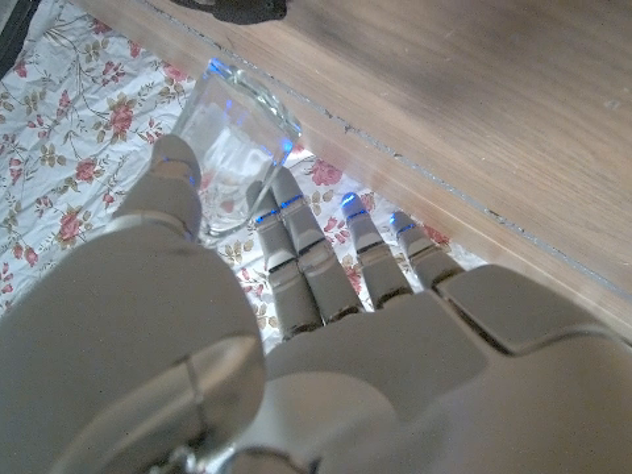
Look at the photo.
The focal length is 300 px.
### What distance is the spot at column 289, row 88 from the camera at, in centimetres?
Roughly 32.3 centimetres

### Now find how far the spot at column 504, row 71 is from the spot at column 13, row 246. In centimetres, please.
Roughly 94.7 centimetres

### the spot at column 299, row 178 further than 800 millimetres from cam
No

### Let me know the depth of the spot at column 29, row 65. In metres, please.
Roughly 0.716 metres

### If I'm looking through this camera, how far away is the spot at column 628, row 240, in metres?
Roughly 0.177 metres

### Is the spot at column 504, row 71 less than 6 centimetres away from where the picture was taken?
No

